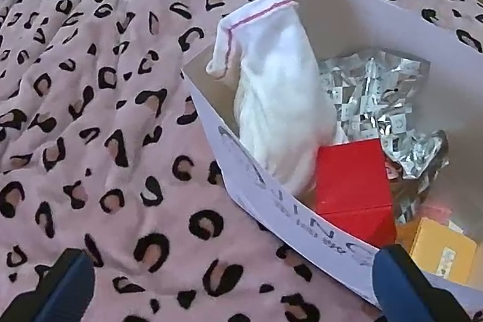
[request] Swinging the camera right or left: which one points it more away from the small orange box at (441, 252)?
[reply] left
[request] For a person standing where the camera is and facing the same way, which hand, left or right, is farther from the small orange box at (441, 252)?
[reply] left
